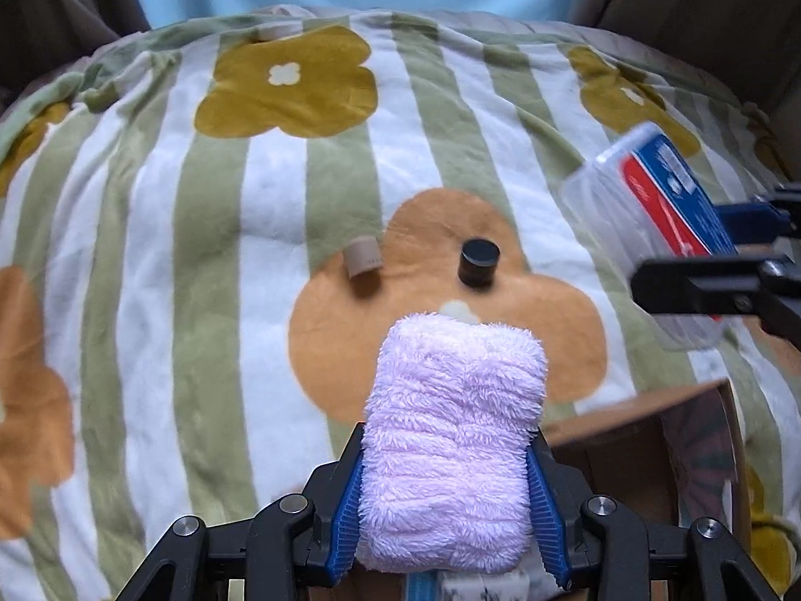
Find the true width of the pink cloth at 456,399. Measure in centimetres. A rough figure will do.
It's about 5 centimetres across.
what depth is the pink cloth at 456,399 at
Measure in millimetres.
I'd say 108 millimetres.
